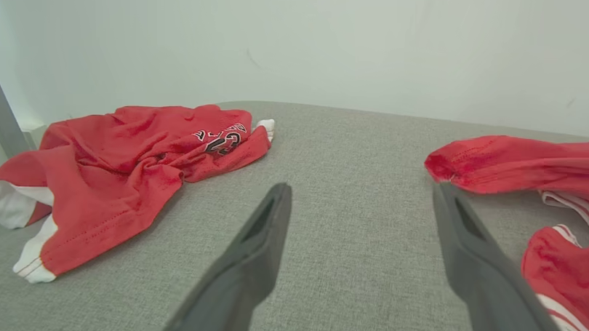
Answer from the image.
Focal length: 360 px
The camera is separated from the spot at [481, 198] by 11 inches.
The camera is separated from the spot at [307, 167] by 14 inches.
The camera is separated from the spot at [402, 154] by 14 inches.
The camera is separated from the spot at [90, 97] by 34 inches.
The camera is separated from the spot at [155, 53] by 30 inches.
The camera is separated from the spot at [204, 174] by 14 inches.
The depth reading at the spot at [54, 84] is 34 inches.
